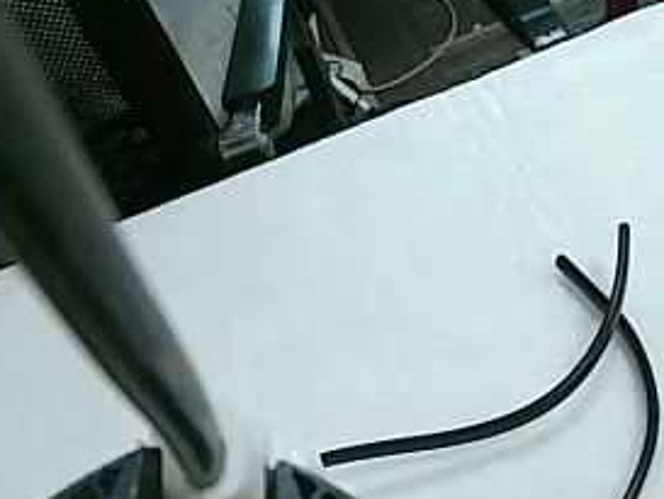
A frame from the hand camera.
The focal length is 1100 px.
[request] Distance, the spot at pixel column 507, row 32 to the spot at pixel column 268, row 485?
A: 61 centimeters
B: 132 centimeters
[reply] B
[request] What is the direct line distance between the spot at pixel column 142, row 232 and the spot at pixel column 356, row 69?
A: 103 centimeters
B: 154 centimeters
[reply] A
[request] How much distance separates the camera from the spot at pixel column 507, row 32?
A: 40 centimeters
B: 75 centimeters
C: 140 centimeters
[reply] C
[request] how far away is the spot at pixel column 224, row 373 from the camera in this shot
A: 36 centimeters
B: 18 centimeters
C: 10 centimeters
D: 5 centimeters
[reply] A
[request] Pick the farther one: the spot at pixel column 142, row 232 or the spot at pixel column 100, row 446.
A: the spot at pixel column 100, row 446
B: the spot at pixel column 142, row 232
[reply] B
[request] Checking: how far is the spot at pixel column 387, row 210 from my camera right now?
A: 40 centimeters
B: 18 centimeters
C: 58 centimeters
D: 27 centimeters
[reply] A
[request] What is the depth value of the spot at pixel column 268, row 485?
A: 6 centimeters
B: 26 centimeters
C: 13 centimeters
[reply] C
